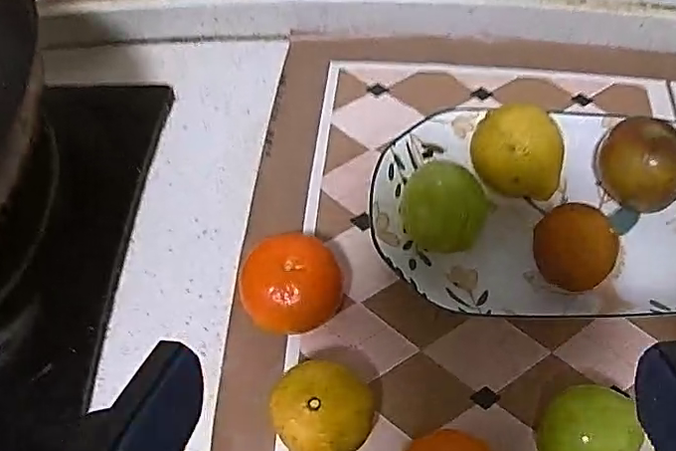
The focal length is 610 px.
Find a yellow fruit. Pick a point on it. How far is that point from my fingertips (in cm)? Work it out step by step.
Where the fingertips would meet: at (413, 334), depth ≈ 13.1 cm
Yellow fruit: at (519, 149), depth ≈ 37.5 cm
Ahead = object depth - fingertip depth = 37.5 - 13.1 = 24.4 cm
Right of the fingertips ≈ 6.5 cm
Down from the fingertips ≈ -5.1 cm
Distance = √(ahead² + right² + down²) = √(24.4² + 6.5² + (-5.1)²) = 25.8 cm
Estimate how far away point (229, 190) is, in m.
0.427
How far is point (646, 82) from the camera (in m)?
0.489
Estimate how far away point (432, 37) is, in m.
0.509
